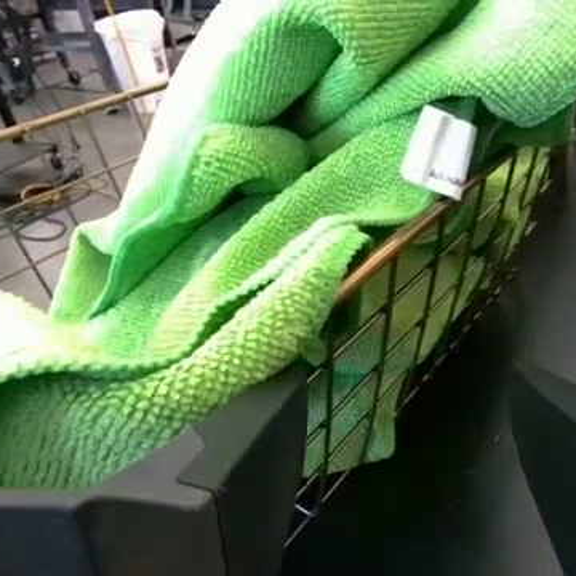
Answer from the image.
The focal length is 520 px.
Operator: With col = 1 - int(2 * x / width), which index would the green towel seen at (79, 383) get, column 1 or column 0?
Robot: column 1
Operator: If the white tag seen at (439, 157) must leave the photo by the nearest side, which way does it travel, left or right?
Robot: right
